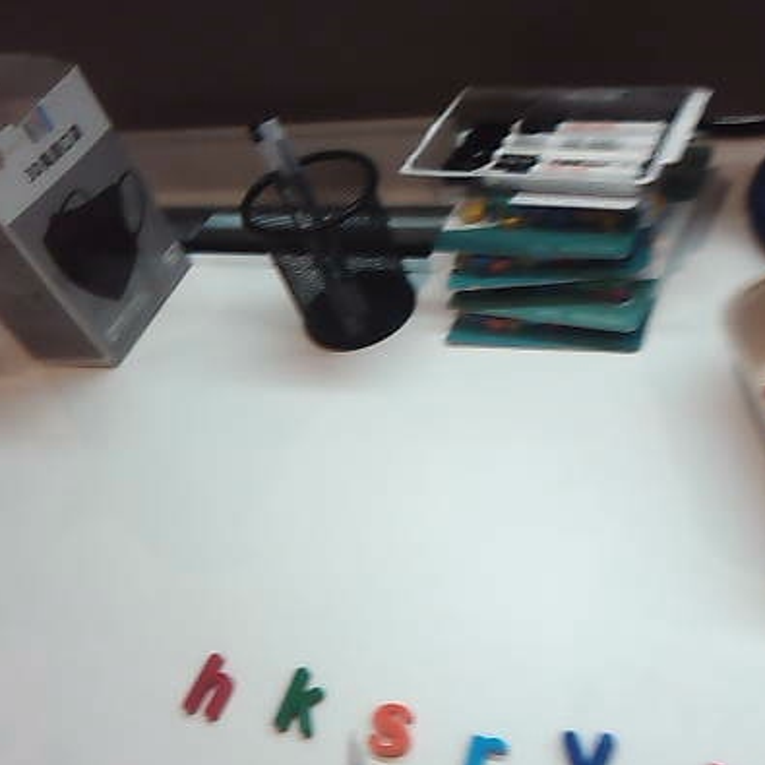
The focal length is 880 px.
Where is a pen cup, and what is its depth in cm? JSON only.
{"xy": [322, 221], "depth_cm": 53.4}
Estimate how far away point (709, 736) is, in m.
0.370
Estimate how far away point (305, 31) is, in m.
0.670
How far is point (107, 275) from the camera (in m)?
0.640
